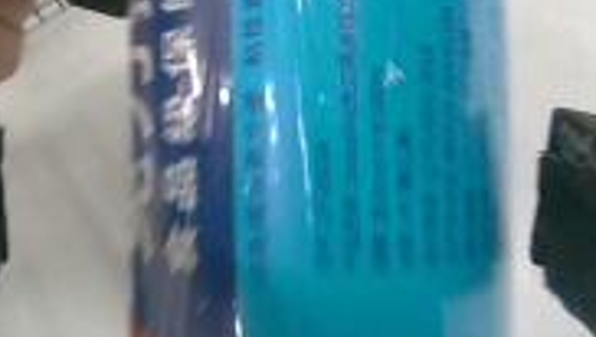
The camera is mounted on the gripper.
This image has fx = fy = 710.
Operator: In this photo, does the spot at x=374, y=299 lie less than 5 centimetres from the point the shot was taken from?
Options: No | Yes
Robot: No
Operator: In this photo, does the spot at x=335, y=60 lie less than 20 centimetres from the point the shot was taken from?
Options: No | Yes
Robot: Yes
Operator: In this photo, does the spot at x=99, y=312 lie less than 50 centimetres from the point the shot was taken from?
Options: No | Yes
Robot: Yes
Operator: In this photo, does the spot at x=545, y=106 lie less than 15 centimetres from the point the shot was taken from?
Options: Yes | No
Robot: No
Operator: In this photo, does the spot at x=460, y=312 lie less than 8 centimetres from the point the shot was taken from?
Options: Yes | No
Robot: No
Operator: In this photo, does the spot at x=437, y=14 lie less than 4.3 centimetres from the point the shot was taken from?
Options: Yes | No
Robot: No
